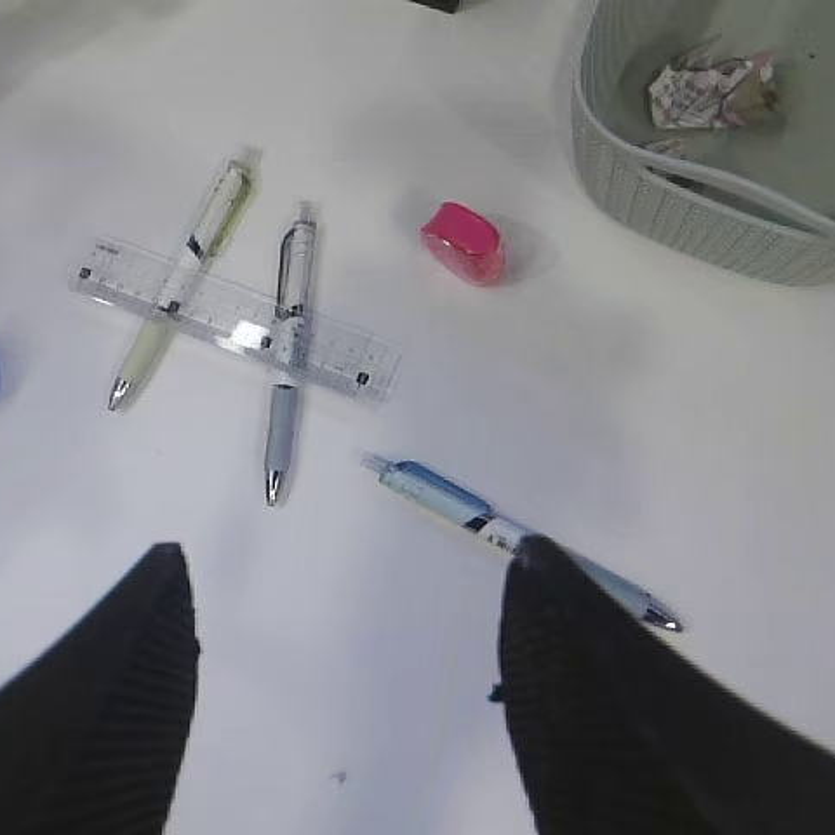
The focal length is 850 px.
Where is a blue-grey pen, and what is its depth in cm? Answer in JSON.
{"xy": [418, 482], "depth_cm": 37.7}
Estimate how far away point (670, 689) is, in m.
0.08
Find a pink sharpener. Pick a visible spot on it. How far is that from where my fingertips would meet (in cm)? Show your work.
Where the fingertips would meet: pixel (341, 564), depth ≈ 12.1 cm
Pink sharpener: pixel (460, 235), depth ≈ 37.4 cm
Forward = object depth - fingertip depth = 37.4 - 12.1 = 25.3 cm
Right of the fingertips ≈ 4.9 cm
Down from the fingertips ≈ -9.1 cm
Total distance = √(forward² + right² + down²) = √(25.3² + 4.9² + (-9.1)²) = 27.3 cm
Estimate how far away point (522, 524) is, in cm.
37.4
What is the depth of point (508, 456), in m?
0.38
